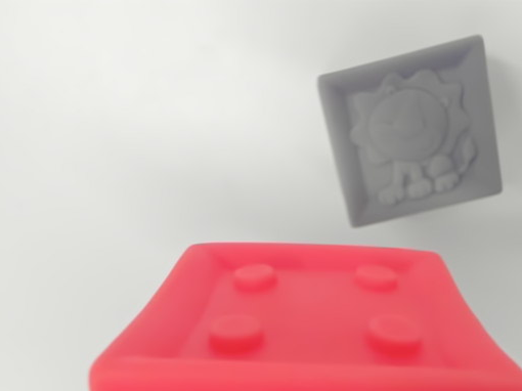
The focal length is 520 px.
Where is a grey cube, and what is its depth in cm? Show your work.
Position in the image: (409, 117)
Edges: (333, 151), (491, 113)
Apparent size = √((491 - 333)² + (151 - 113)²) = 163 px
True size ≈ 5.4 cm
Distance from the camera = focal length × true size / apparent size = 520 × 5.4 / 163 = 17.2 cm
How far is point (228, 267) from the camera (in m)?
0.083
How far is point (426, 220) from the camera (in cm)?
23.8
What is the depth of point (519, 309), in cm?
25.0
